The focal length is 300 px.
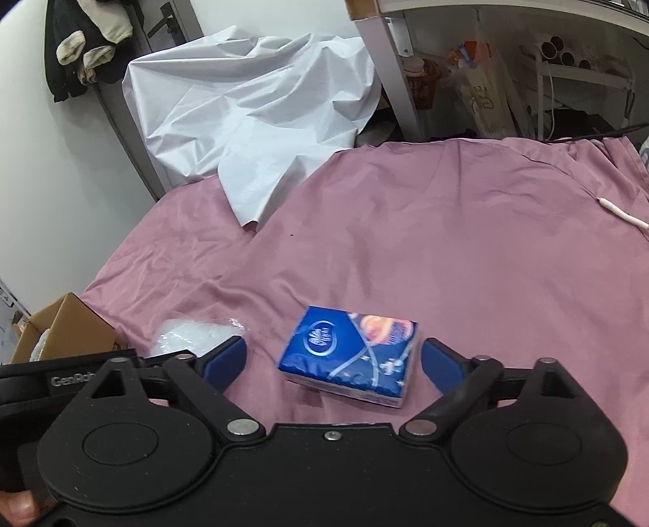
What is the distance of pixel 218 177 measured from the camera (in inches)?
19.73

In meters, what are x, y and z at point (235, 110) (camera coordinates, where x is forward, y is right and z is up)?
(0.605, -0.223, 0.362)

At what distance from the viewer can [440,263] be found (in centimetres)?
22.3

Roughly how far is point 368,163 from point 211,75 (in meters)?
0.551

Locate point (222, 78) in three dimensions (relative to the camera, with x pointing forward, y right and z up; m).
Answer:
(0.610, -0.275, 0.468)

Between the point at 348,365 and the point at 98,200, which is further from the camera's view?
the point at 98,200

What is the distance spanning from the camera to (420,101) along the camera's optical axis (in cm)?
54.2

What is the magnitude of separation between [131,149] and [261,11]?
103.3 centimetres

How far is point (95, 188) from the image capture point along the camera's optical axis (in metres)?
1.108

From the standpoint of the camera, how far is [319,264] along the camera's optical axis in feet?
0.873

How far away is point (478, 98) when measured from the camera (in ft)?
1.831

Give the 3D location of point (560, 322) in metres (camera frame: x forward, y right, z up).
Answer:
(0.161, 0.156, -0.038)

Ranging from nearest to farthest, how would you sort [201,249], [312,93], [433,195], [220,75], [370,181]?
[433,195] < [370,181] < [201,249] < [312,93] < [220,75]

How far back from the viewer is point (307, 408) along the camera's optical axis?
17.3 centimetres

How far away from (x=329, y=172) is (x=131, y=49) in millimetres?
1193

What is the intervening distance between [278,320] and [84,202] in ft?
4.762

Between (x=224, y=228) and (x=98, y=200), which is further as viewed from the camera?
(x=98, y=200)

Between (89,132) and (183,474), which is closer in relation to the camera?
(183,474)

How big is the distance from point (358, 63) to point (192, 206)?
0.379 metres

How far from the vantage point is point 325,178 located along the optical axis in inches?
14.44

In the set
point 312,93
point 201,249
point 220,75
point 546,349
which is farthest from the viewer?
point 220,75

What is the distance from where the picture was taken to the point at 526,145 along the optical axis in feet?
0.999

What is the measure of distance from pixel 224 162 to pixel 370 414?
488mm
